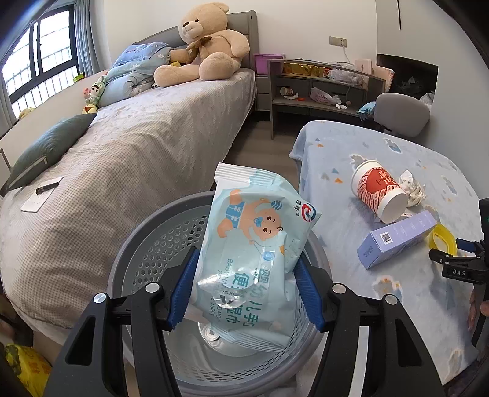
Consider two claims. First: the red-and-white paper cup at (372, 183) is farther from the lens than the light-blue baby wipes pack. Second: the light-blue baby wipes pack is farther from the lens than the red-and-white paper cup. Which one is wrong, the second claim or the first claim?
The second claim.

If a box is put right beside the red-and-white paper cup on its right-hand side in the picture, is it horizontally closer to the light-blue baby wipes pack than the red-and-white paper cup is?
No.

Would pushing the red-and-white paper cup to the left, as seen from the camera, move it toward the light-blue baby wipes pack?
Yes.

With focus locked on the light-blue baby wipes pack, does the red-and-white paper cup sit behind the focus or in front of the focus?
Behind the focus.

